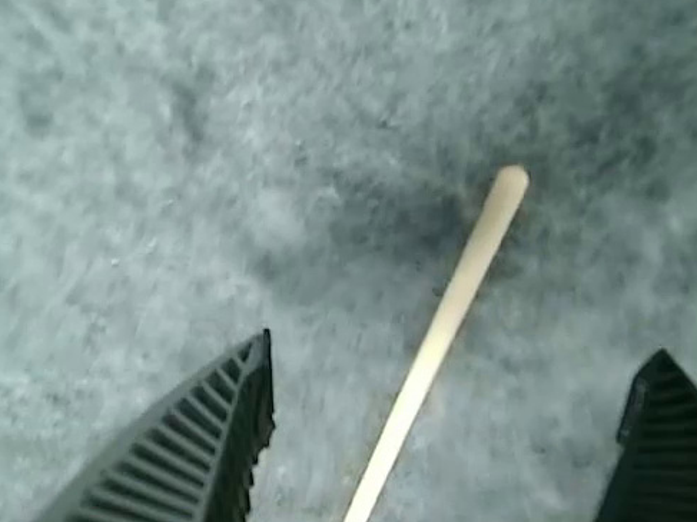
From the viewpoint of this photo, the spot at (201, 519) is 0.084 metres away.
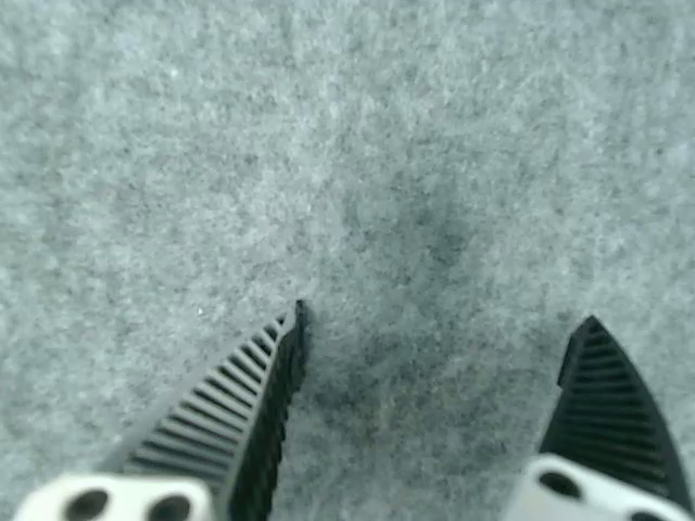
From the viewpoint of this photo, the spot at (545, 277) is 0.141 metres away.
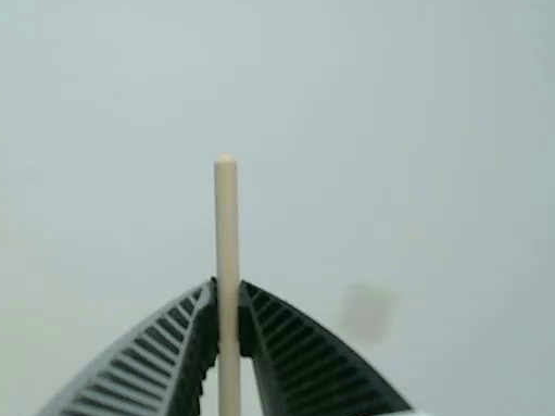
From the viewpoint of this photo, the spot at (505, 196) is 0.564 metres away.
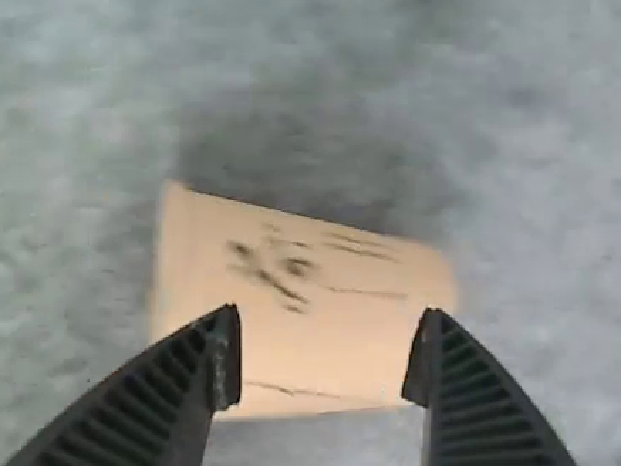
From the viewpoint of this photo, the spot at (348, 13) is 0.212 metres away.
